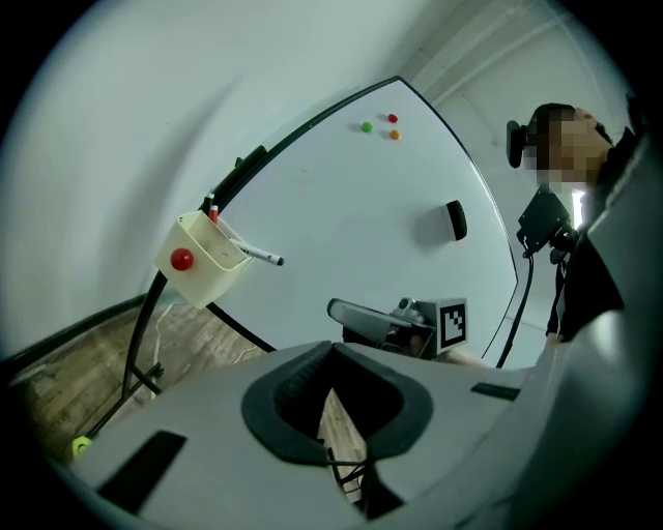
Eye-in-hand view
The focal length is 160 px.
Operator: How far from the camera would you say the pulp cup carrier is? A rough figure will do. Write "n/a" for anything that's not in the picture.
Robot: n/a
Operator: Where along the depth axis is the small black eraser, counting from the camera? A rough figure will do. Write "n/a" for anything that's not in the picture.
Robot: 354 mm
Operator: Compare the depth of point [341, 212] and the cream plastic holder box. Which is farther? Write "n/a" for anything that's not in the picture.
Robot: Point [341, 212]
Operator: Say the depth of point [348, 124]. A rough figure will do.
Robot: 303 mm
